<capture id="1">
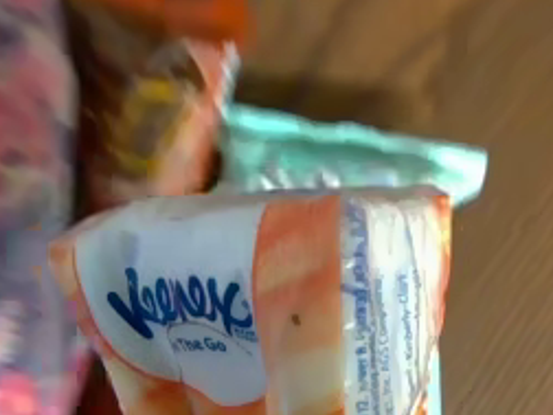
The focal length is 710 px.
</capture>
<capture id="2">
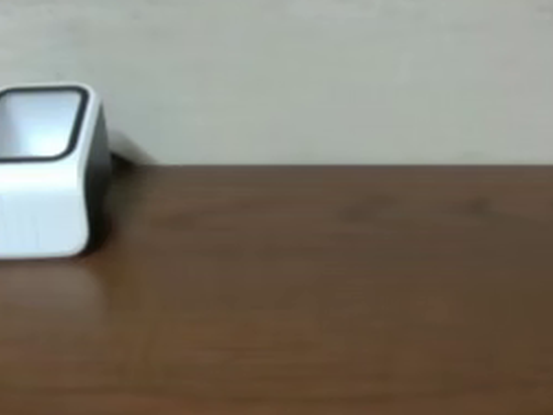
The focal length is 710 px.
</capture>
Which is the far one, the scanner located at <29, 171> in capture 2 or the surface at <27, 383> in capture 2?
The scanner located at <29, 171> in capture 2.
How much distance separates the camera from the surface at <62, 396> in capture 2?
0.364 metres.
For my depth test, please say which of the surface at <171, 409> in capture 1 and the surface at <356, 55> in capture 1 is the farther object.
The surface at <356, 55> in capture 1.
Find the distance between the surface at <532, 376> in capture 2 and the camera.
0.358 metres.
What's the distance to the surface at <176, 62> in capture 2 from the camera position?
0.598 metres.
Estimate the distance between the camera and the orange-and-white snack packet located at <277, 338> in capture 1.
0.078 metres.
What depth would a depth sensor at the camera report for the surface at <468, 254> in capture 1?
0.255 metres.
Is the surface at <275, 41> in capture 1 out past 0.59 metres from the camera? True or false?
False.
